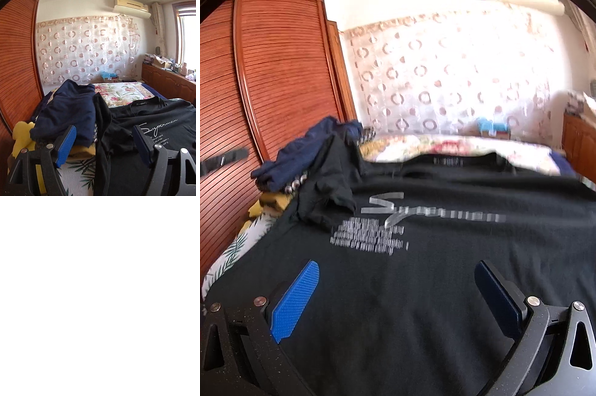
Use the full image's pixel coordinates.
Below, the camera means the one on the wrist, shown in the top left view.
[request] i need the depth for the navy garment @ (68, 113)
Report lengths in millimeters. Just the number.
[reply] 247
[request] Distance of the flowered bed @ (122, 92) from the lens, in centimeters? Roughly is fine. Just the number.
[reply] 117
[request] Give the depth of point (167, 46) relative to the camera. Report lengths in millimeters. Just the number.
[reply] 1587
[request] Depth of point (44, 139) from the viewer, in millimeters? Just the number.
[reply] 185
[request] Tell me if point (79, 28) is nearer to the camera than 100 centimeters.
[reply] No
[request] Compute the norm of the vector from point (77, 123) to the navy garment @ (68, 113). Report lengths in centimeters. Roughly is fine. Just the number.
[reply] 5
